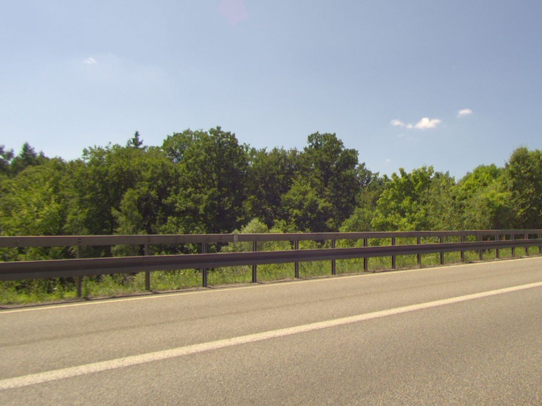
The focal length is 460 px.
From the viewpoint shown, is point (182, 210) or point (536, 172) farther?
point (182, 210)

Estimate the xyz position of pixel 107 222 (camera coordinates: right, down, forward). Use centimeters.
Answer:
(-2035, 239, 5998)

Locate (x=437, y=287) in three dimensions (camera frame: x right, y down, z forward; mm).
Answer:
(3662, 1801, 9732)

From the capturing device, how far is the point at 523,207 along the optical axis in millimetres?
32460

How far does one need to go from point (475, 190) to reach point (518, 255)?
16.8 meters

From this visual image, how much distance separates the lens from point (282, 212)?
64.4m

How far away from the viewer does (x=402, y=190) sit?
3537 centimetres

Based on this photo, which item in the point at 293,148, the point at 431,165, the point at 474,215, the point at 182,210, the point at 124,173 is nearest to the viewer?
the point at 474,215

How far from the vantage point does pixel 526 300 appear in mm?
8097

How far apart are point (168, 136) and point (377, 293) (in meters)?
76.2

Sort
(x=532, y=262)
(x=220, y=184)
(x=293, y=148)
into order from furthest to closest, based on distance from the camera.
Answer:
(x=293, y=148) > (x=220, y=184) > (x=532, y=262)

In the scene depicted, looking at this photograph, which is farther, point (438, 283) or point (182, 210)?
point (182, 210)

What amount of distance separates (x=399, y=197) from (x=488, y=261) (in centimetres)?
1968

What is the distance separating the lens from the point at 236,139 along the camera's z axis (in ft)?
192

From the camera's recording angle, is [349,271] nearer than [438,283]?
No

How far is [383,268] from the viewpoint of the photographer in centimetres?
1400

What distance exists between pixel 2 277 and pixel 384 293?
6889mm

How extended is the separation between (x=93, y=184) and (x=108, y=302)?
6245 centimetres

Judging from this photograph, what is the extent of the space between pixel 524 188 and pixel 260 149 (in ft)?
141

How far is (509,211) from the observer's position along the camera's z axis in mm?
29643

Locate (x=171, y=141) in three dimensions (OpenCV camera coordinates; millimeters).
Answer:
(-16466, -9932, 79162)

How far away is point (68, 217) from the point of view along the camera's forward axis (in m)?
60.3

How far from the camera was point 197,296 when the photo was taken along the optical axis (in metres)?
9.00
